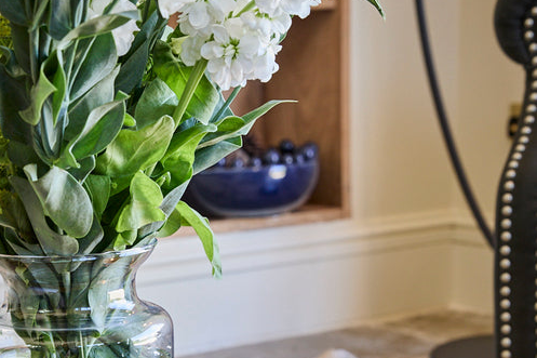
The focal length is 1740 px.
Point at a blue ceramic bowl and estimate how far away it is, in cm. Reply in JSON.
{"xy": [255, 187], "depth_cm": 353.6}
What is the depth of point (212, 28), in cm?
124.0
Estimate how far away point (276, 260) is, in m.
3.666
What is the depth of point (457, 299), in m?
4.096
